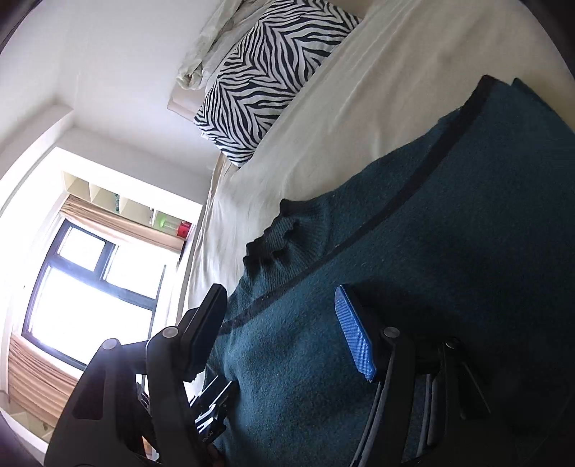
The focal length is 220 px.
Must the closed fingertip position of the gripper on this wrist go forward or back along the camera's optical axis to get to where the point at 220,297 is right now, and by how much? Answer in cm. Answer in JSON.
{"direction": "back", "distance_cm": 2.8}

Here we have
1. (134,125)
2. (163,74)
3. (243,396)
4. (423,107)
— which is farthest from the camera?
(134,125)

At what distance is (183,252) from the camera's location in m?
2.285

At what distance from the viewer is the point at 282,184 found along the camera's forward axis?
312 mm

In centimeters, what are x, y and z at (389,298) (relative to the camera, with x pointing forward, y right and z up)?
(10.4, 5.8, -3.5)

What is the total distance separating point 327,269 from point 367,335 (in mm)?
87

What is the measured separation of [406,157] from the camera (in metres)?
0.122

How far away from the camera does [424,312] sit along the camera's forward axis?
83mm

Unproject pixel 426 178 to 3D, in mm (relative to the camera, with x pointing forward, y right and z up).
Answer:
(106, 85, 32)

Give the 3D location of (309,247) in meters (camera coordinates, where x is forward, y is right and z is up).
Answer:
(0.188, 0.024, -0.012)

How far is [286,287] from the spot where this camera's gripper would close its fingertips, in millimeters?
68

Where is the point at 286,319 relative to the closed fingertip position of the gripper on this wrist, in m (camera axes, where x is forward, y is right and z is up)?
(0.045, 0.004, -0.035)

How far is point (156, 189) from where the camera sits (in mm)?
1895

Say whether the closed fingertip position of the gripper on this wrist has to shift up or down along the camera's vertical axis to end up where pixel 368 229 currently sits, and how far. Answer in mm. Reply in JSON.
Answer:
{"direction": "up", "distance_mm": 39}

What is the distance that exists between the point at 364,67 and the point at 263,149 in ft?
1.114

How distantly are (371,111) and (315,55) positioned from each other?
358mm

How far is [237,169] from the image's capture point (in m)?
0.740

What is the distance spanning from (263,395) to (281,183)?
10.73 inches

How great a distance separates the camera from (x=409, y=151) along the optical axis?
0.121m

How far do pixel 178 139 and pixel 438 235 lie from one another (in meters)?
2.242

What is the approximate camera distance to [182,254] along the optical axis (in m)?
2.369

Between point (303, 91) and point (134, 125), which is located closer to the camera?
point (303, 91)

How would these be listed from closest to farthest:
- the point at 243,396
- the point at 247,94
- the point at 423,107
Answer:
the point at 423,107 → the point at 243,396 → the point at 247,94

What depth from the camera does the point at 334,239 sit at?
164 millimetres

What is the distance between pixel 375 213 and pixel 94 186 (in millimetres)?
3066

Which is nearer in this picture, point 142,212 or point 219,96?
point 219,96

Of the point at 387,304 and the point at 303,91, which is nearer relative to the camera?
the point at 387,304
